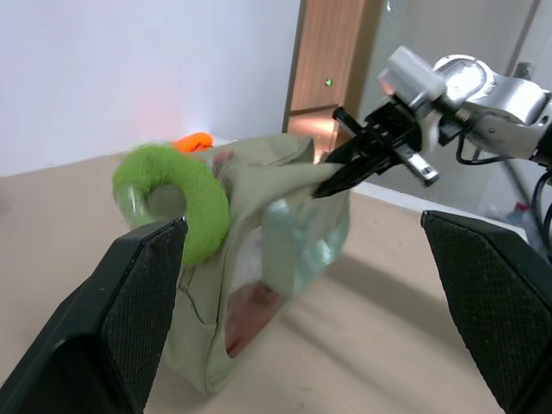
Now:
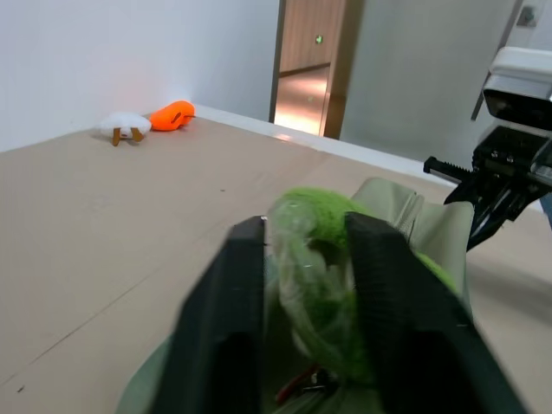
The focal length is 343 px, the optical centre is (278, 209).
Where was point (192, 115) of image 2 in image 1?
[210, 145]
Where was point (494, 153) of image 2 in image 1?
moved
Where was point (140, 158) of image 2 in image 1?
hidden
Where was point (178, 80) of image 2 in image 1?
[198, 114]
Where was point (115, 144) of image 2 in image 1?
hidden
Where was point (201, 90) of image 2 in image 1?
[218, 124]
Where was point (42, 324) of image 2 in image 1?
hidden
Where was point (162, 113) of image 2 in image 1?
[184, 141]
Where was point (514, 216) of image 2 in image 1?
moved
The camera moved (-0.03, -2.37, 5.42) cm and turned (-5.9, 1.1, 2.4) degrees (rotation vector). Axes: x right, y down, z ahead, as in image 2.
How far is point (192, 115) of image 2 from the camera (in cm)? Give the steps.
In image 1: (210, 145)
Lens distortion: small
With the camera's turn undone = (210, 145) rotated by (5.9, -1.1, -2.4) degrees = (198, 110)
Parallax in x = 198 − 192 = 6 px, too small to triangulate
Estimated depth ≈ 70.7 cm
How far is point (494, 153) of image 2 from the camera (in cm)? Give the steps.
In image 1: it moved, so can't triangulate
Estimated depth ≈ 23.1 cm
